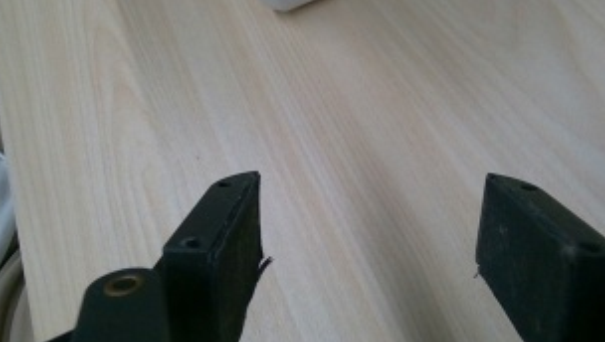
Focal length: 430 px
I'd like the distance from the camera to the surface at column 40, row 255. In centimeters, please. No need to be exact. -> 20 cm
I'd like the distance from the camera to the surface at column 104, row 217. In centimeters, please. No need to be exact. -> 20 cm
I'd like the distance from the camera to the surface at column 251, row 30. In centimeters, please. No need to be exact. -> 21 cm
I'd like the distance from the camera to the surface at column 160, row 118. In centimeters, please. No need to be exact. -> 21 cm
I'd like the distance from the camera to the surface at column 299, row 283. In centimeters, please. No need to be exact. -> 17 cm
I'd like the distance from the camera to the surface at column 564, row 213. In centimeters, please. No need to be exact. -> 8 cm
